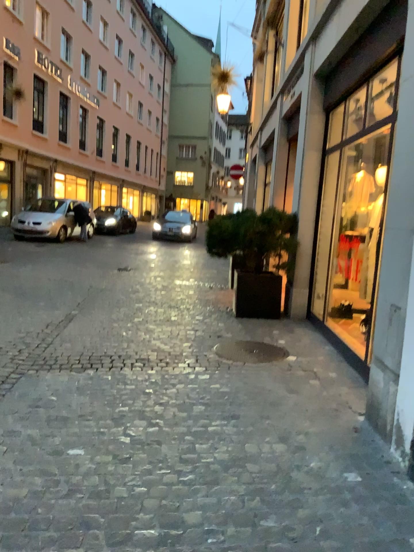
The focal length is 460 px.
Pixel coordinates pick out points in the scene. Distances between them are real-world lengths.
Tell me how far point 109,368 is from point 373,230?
2.46 metres

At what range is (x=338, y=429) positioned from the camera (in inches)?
114

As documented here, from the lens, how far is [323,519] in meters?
2.00

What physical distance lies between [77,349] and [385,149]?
3.23 m

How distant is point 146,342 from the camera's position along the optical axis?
4.60 m

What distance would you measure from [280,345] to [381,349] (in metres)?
1.85

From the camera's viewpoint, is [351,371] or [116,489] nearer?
[116,489]

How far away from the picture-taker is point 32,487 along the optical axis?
215 cm

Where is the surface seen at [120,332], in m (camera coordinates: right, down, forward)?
(-0.92, 0.67, 4.93)

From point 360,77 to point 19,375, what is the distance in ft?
13.3

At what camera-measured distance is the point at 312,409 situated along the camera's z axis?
3.17 m

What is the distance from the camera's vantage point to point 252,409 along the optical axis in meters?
3.13

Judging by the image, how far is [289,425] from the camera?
292cm

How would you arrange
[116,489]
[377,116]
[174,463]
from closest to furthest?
[116,489], [174,463], [377,116]

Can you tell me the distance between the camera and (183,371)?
386cm

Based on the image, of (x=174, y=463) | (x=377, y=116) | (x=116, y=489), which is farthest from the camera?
(x=377, y=116)

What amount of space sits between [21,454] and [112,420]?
591 millimetres

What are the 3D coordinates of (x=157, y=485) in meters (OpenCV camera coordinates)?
(-0.23, 1.04, 2.21)

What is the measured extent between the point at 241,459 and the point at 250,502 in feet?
1.21

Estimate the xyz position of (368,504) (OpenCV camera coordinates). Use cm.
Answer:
(75, 108, 212)

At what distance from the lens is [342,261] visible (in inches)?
188
